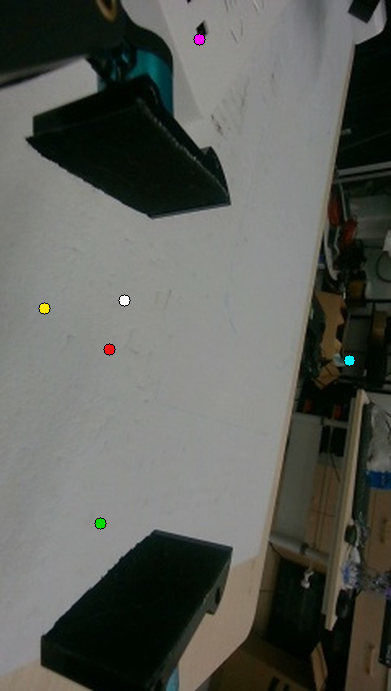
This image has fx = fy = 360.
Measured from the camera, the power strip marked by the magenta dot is 6.6 inches away.
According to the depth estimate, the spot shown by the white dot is 7.1 inches from the camera.
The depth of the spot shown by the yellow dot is 5.7 inches.
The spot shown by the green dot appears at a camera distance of 7.1 inches.
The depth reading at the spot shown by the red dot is 6.9 inches.
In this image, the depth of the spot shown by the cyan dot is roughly 118.0 inches.
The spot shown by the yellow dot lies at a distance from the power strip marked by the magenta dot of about 5.8 inches.
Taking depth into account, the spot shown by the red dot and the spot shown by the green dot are 3.5 inches apart.
